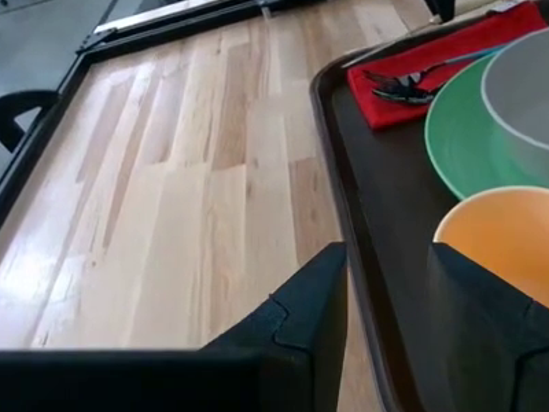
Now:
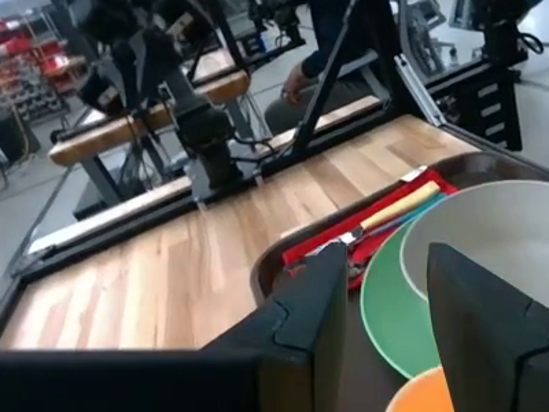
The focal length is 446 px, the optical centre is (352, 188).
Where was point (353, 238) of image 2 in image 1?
[424, 65]
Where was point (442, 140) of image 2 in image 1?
out of view
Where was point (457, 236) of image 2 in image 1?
[547, 76]
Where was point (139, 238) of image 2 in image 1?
[200, 36]
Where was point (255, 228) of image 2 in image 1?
[320, 42]
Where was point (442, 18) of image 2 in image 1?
out of view
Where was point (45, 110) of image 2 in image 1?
out of view
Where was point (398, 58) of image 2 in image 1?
out of view
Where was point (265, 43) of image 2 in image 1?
out of view
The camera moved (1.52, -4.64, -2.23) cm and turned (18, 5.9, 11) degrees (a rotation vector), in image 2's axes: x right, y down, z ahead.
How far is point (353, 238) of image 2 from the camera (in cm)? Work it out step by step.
Same point in image 1: (424, 65)
Lens distortion: small
Without the rotation = (424, 65) rotated by (-18, -5.9, -11) degrees = (365, 201)
Parallax in y = 201 − 238 = -37 px
Pixels from centre = 201 − 188 = 13 px
Depth = (focal length × move down − pixels from centre × move ahead) ÷ parallax = (446 × (-4.64) − 13 × (-2.23)) ÷ (-37) = (-2069.44 − (-28.99)) ÷ (-37) = -2040.45 ÷ (-37) = 55.1 cm
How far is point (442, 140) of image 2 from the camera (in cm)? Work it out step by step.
Same point in image 1: out of view, so can't triangulate
Depth ≈ 72.1 cm
